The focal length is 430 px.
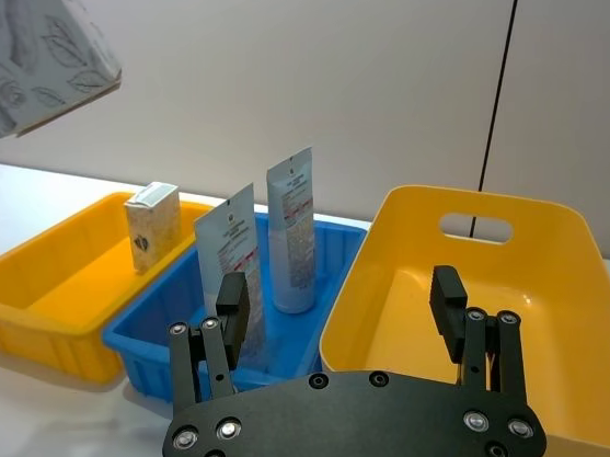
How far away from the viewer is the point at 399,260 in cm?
49.2

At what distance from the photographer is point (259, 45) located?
0.57 metres

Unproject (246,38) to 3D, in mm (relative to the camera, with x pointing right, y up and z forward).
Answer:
(-76, 248, 567)

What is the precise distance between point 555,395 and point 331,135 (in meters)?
0.40

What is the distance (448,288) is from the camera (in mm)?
165

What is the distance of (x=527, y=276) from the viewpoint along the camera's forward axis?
43.9 cm

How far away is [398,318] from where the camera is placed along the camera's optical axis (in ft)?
1.41

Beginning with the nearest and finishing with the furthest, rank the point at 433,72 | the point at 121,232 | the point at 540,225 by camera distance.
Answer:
the point at 540,225 → the point at 433,72 → the point at 121,232

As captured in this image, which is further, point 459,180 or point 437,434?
point 459,180

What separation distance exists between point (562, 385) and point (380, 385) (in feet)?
1.00

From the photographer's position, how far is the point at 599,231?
20.47 inches

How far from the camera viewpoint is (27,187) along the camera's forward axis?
30.01 inches

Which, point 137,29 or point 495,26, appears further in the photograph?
point 137,29

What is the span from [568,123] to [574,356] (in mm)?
275

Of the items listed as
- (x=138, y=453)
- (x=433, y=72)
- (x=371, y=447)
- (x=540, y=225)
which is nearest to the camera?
(x=371, y=447)

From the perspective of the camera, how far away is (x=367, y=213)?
634 mm

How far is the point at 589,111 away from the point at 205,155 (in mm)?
527

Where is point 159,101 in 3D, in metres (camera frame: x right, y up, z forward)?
(-0.224, 0.196, 0.672)

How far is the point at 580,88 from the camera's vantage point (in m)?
0.45

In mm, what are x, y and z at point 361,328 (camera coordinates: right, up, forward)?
(52, -90, 387)

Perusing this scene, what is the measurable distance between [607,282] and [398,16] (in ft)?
1.16

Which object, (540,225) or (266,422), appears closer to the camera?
(266,422)

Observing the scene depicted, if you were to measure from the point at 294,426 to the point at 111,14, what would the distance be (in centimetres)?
68.2
